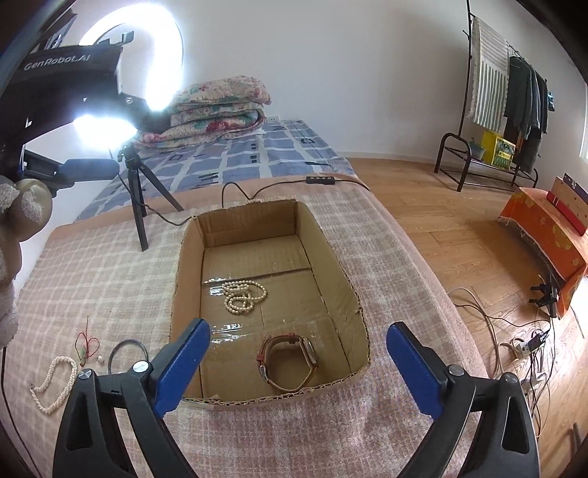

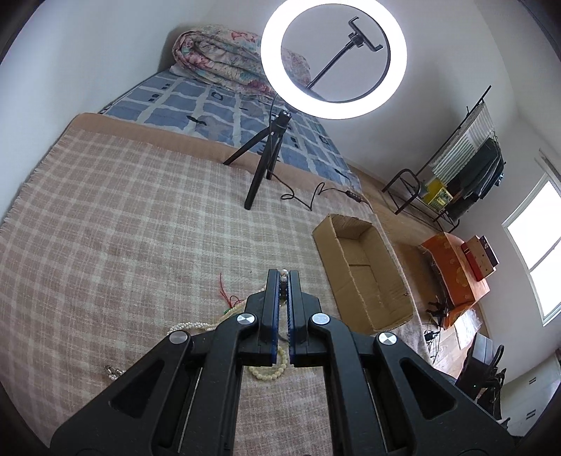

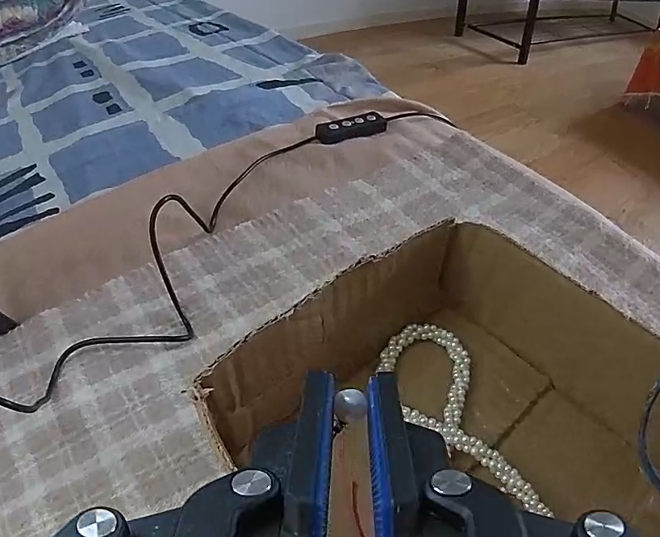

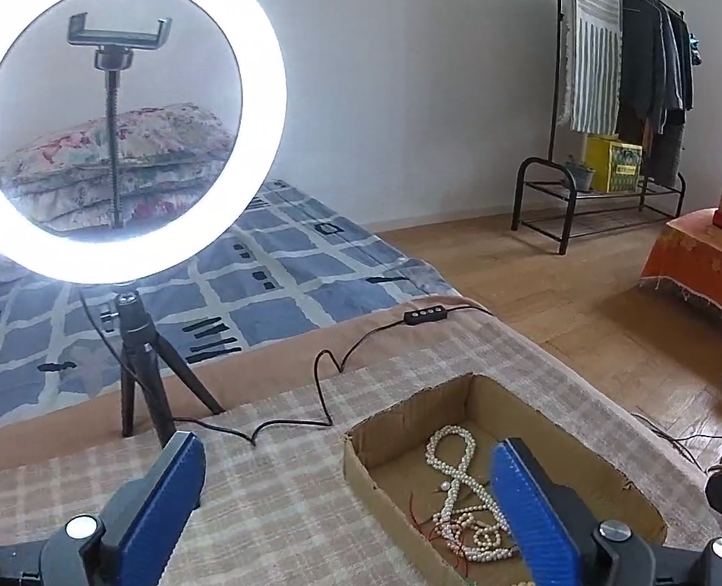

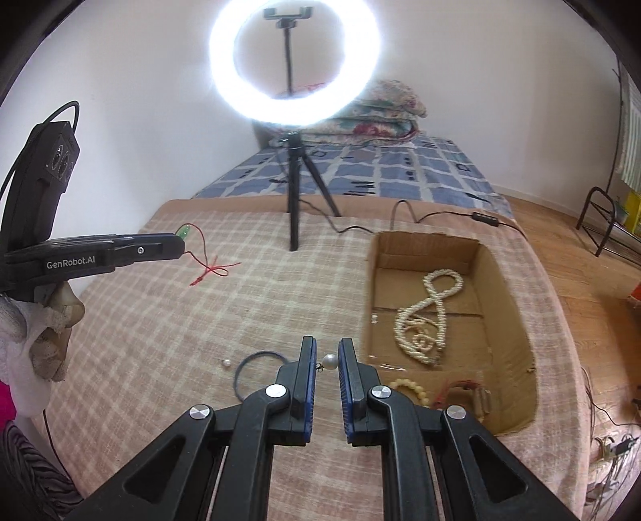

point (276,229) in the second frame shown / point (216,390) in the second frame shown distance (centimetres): 39
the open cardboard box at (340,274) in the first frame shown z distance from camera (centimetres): 23
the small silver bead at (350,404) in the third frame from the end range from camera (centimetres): 12
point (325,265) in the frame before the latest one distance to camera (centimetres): 86
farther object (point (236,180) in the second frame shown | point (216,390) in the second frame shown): point (236,180) in the second frame shown
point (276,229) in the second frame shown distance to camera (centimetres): 43
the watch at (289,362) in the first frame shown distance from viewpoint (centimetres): 21
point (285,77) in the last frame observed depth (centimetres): 115
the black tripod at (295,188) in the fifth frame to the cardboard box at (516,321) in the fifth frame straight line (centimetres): 38
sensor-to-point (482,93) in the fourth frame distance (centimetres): 187
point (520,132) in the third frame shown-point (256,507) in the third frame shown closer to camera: point (256,507) in the third frame shown
